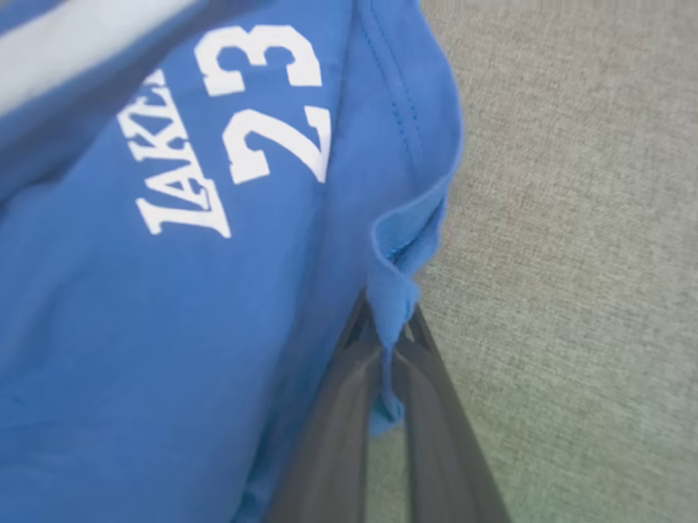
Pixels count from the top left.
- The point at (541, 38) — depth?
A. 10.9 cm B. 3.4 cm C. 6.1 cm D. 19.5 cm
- A.
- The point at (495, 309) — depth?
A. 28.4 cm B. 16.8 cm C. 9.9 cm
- C.
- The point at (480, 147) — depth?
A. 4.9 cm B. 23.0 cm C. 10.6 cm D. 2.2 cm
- C.
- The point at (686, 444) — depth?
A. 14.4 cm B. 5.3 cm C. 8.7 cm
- C.
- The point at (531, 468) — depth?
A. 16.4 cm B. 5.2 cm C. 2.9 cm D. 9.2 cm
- D.
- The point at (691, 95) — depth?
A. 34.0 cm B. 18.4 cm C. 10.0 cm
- C.
